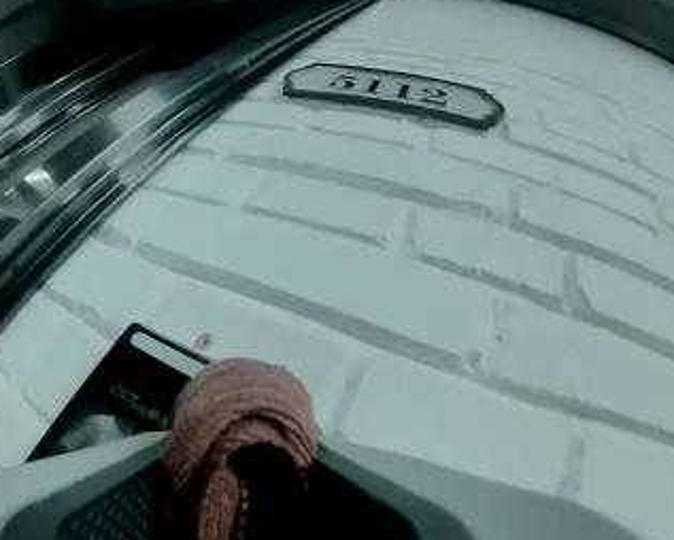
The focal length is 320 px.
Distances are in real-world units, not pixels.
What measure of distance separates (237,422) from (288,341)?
0.102 m

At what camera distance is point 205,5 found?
0.992 metres

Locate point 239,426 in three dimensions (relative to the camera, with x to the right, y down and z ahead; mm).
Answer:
(-23, 40, 73)

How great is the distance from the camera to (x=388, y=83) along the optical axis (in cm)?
38.7

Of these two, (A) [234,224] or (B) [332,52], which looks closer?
(A) [234,224]

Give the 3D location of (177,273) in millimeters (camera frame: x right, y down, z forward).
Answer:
(-107, 2, 199)

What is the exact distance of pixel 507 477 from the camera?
5.49 inches

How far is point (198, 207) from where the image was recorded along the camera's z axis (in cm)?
24.1

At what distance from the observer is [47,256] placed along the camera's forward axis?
18.2 centimetres

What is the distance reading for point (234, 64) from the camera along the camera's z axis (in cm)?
36.6

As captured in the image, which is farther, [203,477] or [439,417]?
[439,417]

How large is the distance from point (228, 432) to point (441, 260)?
7.19 inches

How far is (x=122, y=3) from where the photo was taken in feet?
5.187

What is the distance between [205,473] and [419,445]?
0.112 m

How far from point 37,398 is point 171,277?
0.119 metres

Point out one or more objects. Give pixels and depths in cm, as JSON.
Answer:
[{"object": "number plate", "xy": [392, 94], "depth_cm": 36.6}, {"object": "reddish-brown cloth", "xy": [224, 485], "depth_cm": 7.2}]

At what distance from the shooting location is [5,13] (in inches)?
53.17
